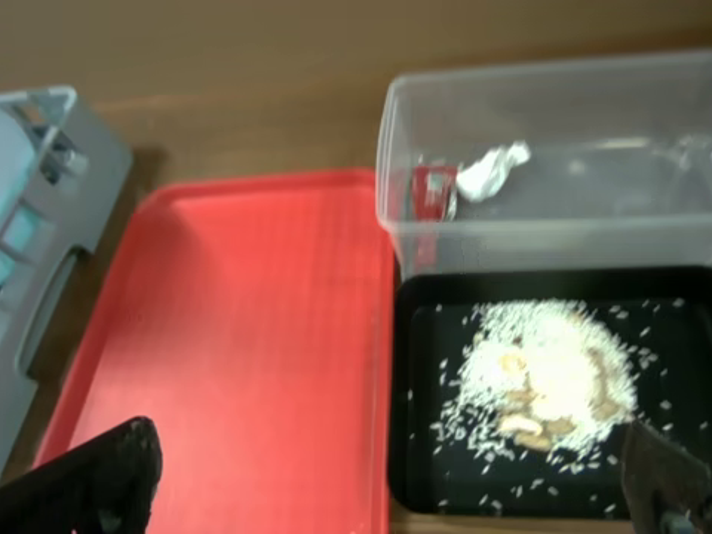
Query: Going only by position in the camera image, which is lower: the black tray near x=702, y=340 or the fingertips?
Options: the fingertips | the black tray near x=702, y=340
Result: the fingertips
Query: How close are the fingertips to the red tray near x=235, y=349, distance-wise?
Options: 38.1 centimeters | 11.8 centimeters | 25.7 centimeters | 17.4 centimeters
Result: 38.1 centimeters
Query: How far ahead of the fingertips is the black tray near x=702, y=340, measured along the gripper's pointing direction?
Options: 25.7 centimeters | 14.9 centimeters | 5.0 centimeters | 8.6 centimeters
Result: 25.7 centimeters
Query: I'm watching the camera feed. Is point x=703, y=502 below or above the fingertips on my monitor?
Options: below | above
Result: below
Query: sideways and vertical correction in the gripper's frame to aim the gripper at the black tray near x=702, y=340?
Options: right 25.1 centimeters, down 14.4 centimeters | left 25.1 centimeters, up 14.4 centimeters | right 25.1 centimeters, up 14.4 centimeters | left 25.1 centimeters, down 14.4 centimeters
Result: right 25.1 centimeters, down 14.4 centimeters
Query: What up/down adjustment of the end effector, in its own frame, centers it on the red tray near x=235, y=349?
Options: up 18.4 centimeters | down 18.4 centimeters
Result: down 18.4 centimeters
